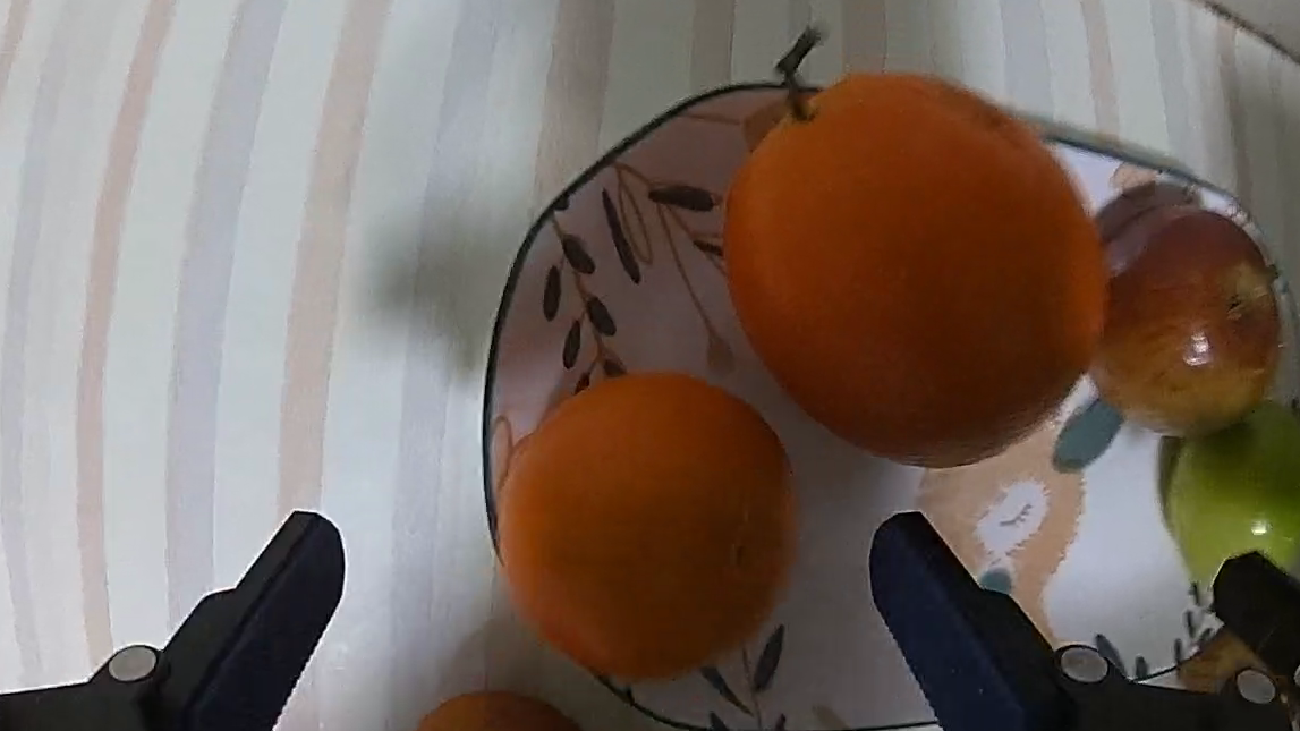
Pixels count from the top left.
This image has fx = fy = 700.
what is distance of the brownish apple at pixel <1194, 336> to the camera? As far as I can tell, the brownish apple at pixel <1194, 336> is 4.7 inches from the camera.
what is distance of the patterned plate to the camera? As far as I can tell, the patterned plate is 6.3 inches from the camera.
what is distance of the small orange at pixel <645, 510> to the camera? As far as I can tell, the small orange at pixel <645, 510> is 4.4 inches from the camera.
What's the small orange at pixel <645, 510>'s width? The span of the small orange at pixel <645, 510> from edge to edge is 2.2 inches.
